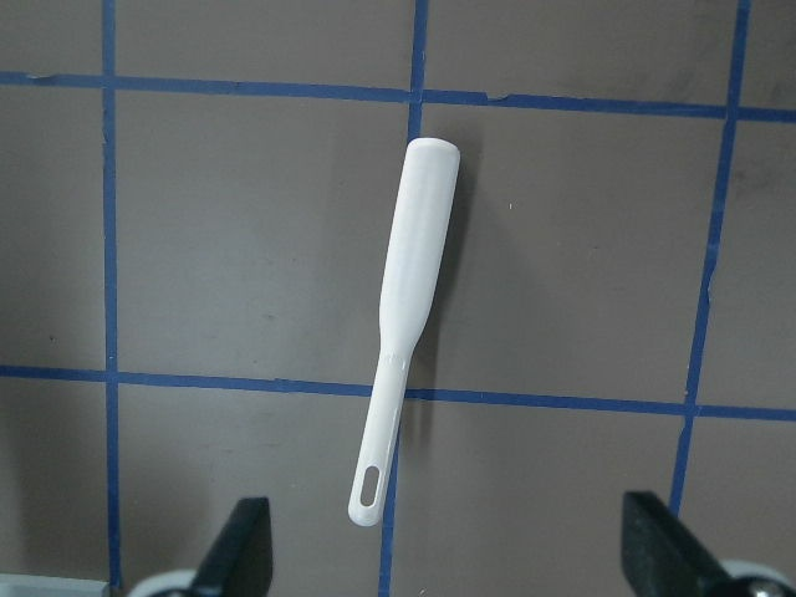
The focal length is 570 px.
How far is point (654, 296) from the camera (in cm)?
46.8
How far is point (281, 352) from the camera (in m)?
0.482
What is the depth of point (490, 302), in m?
0.471
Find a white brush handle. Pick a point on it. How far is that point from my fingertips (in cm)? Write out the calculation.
Where the fingertips would meet: at (444, 510), depth ≈ 16.0 cm
White brush handle: at (427, 187), depth ≈ 40.0 cm
Ahead = object depth − fingertip depth = 40.0 − 16.0 = 24.0 cm
Right of the fingertips ≈ 0.4 cm
Down from the fingertips ≈ -13.5 cm
Distance = √(ahead² + right² + down²) = √(24.0² + 0.4² + (-13.5)²) = 27.5 cm
